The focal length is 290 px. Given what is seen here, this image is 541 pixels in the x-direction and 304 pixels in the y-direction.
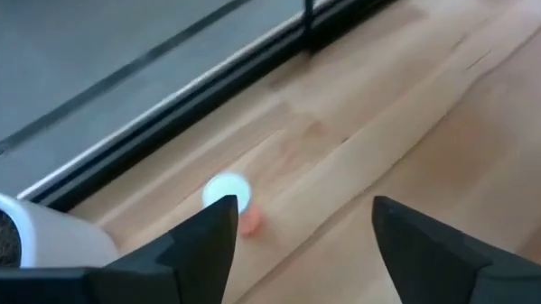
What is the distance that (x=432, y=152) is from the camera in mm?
218

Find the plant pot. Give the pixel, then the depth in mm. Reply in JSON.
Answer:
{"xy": [24, 249], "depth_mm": 137}

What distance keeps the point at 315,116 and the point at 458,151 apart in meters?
0.112

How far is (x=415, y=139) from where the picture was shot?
8.82 inches

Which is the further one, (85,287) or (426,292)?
(426,292)

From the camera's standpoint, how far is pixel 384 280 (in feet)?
0.593

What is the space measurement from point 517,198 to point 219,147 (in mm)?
222

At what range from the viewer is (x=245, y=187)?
0.495 ft

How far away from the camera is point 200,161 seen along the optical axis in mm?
236

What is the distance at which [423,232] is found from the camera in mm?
73

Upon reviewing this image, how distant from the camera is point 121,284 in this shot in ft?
0.137

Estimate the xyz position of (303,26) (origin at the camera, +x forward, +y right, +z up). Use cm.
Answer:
(26.4, 2.9, 11.3)

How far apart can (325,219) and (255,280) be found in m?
0.063

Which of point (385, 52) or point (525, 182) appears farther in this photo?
point (385, 52)

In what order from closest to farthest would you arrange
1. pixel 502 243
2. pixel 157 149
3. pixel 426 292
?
pixel 426 292, pixel 502 243, pixel 157 149

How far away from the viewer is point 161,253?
0.210 ft

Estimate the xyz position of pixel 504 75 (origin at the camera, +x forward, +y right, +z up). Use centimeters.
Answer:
(24.0, 19.9, 6.5)

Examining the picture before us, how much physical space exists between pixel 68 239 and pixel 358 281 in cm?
17.3

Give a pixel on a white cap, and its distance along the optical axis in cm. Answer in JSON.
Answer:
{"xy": [225, 185], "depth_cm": 15.3}
